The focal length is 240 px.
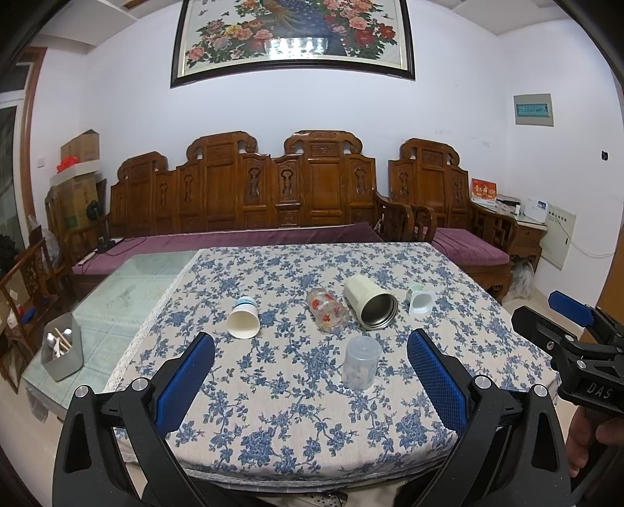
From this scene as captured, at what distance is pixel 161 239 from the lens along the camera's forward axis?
4.644 feet

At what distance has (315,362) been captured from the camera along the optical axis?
42.4 cm

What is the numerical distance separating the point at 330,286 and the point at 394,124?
1.418 metres

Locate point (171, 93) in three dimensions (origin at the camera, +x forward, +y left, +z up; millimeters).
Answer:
(1226, 1060, 1299)

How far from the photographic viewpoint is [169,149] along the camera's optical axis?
4.639ft

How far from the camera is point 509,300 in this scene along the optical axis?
1309 millimetres

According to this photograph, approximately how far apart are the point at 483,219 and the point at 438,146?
636mm

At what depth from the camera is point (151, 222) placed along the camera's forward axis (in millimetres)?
1503

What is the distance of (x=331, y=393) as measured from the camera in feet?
1.182

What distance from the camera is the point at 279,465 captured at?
0.791 feet

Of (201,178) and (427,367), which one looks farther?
(201,178)

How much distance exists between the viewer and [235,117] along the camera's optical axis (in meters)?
1.371

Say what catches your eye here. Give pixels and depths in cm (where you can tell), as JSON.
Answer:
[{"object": "white paper cup", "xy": [244, 319], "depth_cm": 46.9}, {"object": "carved wooden sofa", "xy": [249, 194], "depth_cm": 151.9}, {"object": "cream steel-lined tumbler", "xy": [371, 302]}, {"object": "flowered tablecloth", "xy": [304, 425], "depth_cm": 30.3}, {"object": "small pale cup", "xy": [420, 299], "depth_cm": 53.4}, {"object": "bare glass tabletop", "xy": [129, 288]}]

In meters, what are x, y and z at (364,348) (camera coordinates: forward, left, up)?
(0.352, -0.083, -0.130)

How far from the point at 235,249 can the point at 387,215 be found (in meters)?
0.855

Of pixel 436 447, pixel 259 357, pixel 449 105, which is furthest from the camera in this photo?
pixel 449 105

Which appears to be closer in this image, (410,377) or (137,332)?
(410,377)

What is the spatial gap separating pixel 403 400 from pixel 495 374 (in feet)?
0.716
